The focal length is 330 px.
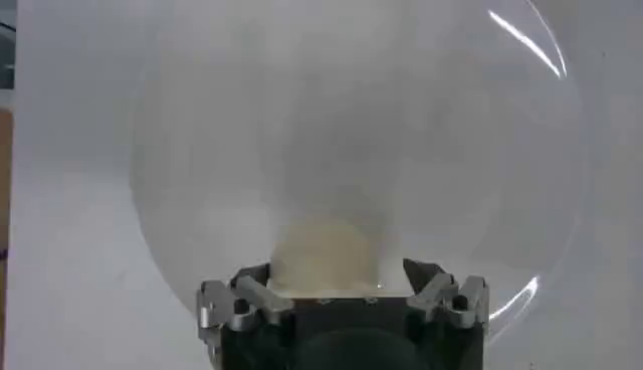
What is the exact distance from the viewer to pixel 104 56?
0.23 meters

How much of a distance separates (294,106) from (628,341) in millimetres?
305

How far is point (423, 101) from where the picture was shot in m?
0.24

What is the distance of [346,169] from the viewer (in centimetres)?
23.7

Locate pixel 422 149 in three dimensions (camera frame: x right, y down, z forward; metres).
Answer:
(0.071, -0.029, 0.237)

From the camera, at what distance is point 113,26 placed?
0.23 metres

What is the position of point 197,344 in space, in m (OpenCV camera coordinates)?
(-0.092, 0.112, 0.237)

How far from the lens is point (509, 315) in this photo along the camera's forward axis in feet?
0.80

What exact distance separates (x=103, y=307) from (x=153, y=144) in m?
0.13

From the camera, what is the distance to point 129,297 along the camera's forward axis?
23.6 centimetres

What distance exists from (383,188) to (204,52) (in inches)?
6.10

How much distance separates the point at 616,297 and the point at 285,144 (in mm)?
273

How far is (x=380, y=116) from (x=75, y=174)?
225mm

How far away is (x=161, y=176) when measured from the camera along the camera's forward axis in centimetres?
22.1

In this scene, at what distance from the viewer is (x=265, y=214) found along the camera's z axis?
0.24 m

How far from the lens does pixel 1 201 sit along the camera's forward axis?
0.92m

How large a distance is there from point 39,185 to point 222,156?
0.451ft

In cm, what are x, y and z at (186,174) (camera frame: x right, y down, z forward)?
(-9.5, -1.1, 22.6)
